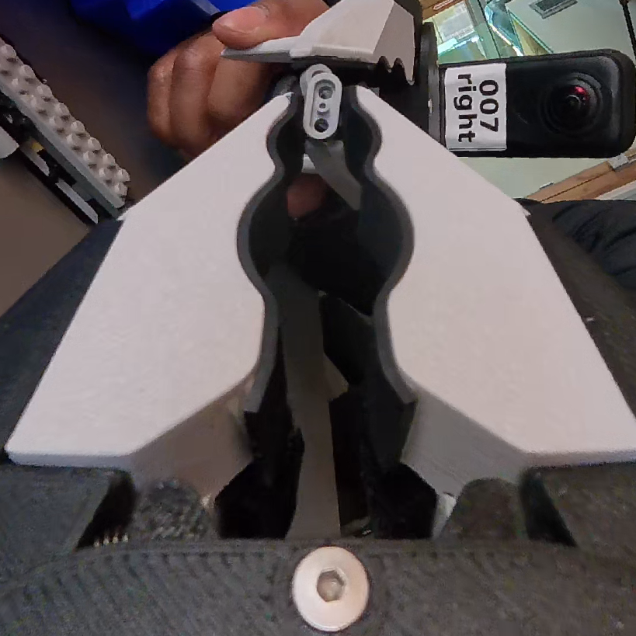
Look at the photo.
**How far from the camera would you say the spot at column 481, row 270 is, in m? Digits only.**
0.087

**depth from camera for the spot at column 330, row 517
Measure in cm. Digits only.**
34.0

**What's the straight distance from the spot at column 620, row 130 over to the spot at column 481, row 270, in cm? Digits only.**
19.8

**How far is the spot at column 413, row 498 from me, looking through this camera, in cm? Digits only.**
33.8

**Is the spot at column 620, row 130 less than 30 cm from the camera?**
Yep

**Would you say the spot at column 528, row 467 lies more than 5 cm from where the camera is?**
Yep

